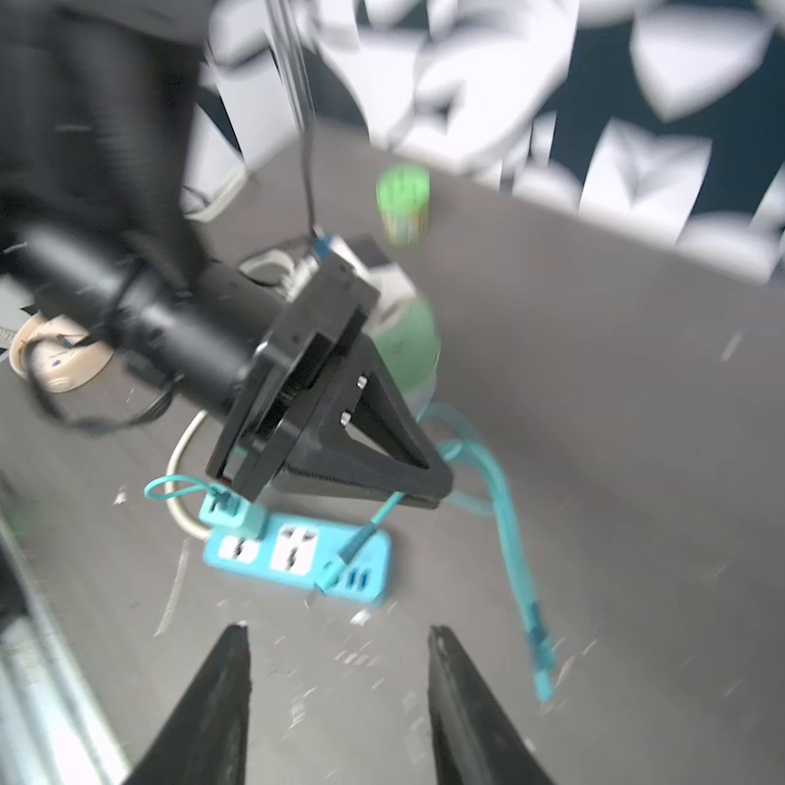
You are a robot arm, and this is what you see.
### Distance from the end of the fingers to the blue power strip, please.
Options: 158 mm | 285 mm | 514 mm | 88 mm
285 mm

